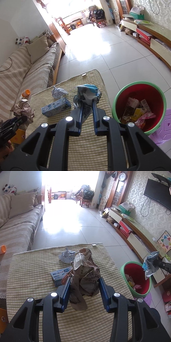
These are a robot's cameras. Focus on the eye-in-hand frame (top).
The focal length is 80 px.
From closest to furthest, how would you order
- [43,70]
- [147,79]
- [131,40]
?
[147,79] → [43,70] → [131,40]

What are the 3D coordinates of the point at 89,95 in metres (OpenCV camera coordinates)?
(0.006, 0.016, 0.120)

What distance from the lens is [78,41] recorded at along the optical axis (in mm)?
2047

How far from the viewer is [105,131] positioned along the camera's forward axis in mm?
68

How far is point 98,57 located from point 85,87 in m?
1.250

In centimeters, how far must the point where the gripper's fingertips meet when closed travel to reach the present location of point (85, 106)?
1.0

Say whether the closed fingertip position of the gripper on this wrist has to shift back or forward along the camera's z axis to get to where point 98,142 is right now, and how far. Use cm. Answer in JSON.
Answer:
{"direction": "forward", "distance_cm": 10.1}

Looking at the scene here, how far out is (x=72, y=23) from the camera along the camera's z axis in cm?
332.0

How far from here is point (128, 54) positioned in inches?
40.54

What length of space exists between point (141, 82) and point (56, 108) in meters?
0.405

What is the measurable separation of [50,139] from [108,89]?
2.768 feet

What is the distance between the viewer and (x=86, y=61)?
1.307 metres

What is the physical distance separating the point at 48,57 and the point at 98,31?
1.889 metres

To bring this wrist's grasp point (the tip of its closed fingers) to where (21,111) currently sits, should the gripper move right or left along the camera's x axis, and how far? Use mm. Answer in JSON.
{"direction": "left", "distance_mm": 190}

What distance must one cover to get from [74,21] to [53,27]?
2.549 meters

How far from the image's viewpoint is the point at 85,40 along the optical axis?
1.906 meters

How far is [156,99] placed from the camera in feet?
0.903

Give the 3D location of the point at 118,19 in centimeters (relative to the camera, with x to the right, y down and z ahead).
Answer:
(101.8, -204.5, 170.3)

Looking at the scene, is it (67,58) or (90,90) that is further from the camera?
(67,58)

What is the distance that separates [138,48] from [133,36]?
0.355m

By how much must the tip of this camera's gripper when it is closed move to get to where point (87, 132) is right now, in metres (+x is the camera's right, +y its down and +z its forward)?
(0.001, 0.145, 0.139)

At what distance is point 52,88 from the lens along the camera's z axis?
0.493 m

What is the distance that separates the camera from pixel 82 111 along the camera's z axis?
0.324 feet

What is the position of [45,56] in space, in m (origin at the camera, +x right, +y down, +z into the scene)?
(-0.658, -0.471, 1.166)

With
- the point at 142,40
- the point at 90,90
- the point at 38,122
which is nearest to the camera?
the point at 90,90

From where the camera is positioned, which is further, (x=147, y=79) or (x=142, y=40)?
(x=142, y=40)
